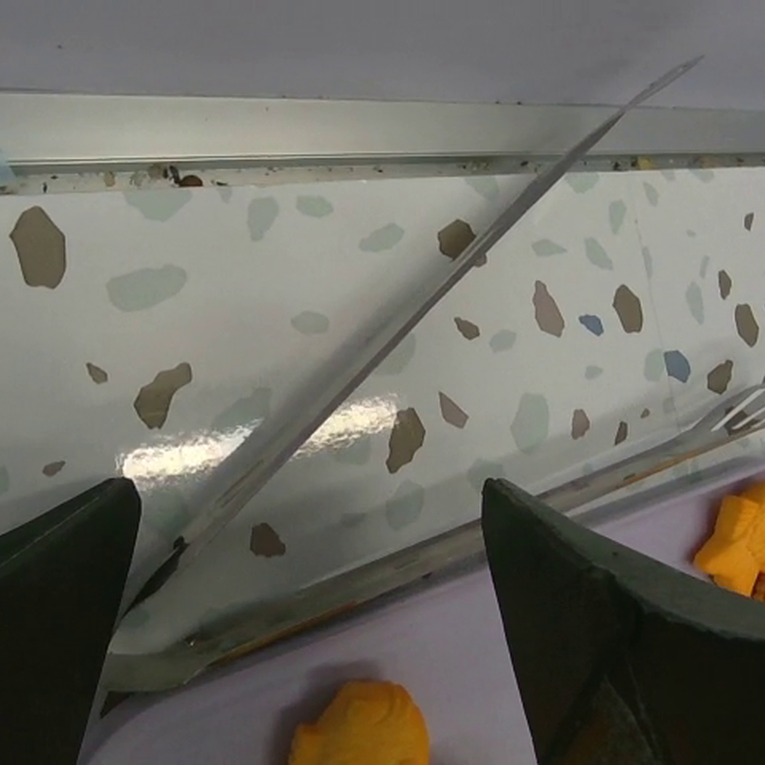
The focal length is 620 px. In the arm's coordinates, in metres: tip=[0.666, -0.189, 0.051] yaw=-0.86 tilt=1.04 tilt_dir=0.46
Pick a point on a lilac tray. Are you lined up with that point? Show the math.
Lilac tray: pixel (435, 641)
Where the gripper would land if lowered vertically: (273, 489)
Gap right in the image ≈ 0.051 m
Gap up in the image ≈ -0.045 m
Image right, in the arm's axes = (cos(yaw), sin(yaw)) = (cos(-0.86), sin(-0.86)) = (0.652, -0.758)
Image up, in the arm's axes = (-sin(yaw), cos(yaw)) = (0.758, 0.652)
Move = gap right · image right + gap up · image up = 0.051 · (0.652, -0.758) + (-0.045) · (0.758, 0.652) = (-0.001, -0.068) m
New position = tip + move = (0.666, -0.189) + (-0.001, -0.068) = (0.665, -0.257) m
Distance to move = √((-0.001)² + (-0.068)²) = 0.068 m
Lined up (within 0.02 m)? 0.068 ≥ 0.02, so no
